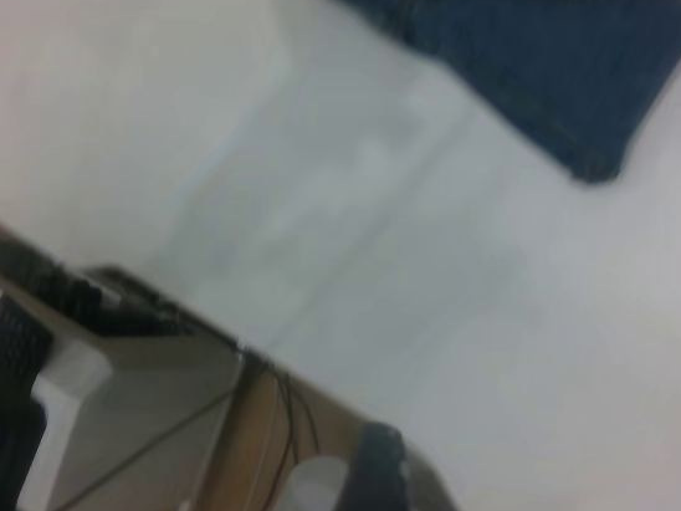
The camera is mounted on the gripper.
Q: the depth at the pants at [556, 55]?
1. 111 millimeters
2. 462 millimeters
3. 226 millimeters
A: 2
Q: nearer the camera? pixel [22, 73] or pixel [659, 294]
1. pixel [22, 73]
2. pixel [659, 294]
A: 2
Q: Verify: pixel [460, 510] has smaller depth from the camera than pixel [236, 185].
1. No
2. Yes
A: 2
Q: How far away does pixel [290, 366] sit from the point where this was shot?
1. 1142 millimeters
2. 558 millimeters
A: 2
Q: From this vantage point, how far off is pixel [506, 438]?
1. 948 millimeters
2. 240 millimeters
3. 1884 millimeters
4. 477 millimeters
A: 4
